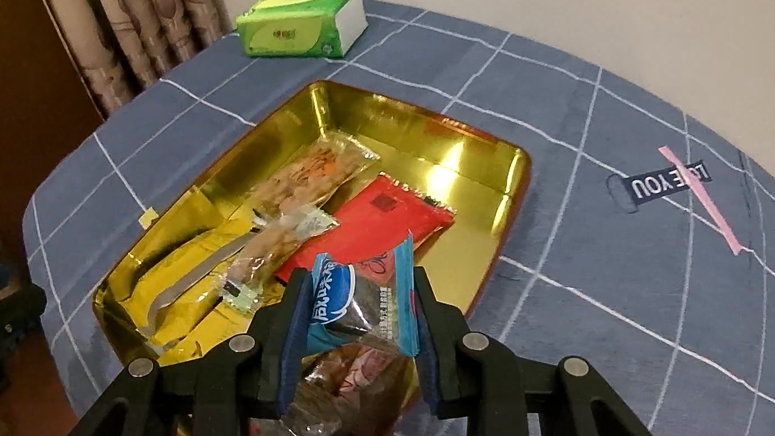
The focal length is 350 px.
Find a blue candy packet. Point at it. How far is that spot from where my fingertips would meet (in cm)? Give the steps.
Where the fingertips would meet: at (361, 284), depth ≈ 12.9 cm
Blue candy packet: at (364, 302), depth ≈ 9.8 cm
Ahead = object depth - fingertip depth = 9.8 - 12.9 = -3.1 cm
Right of the fingertips ≈ 0.1 cm
Down from the fingertips ≈ -0.3 cm
Distance = √(ahead² + right² + down²) = √((-3.1)² + 0.1² + (-0.3)²) = 3.1 cm
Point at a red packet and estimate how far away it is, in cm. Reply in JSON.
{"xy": [376, 219], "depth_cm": 20.7}
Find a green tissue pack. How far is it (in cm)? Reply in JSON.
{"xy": [314, 19], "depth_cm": 33.7}
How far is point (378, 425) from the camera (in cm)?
12.4
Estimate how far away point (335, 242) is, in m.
0.19
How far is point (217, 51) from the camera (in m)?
0.44
